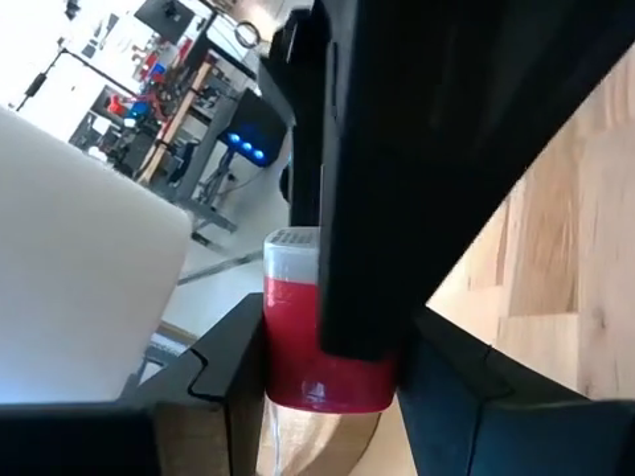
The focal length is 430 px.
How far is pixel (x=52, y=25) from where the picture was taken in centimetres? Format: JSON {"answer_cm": 298.0}
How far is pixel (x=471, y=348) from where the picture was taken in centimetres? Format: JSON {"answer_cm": 7.4}
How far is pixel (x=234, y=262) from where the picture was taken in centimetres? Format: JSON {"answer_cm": 289.8}
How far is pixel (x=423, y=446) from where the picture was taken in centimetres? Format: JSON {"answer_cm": 8.1}
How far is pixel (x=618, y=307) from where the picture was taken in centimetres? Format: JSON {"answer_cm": 20.9}
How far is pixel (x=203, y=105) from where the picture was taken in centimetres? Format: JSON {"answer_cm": 320.7}
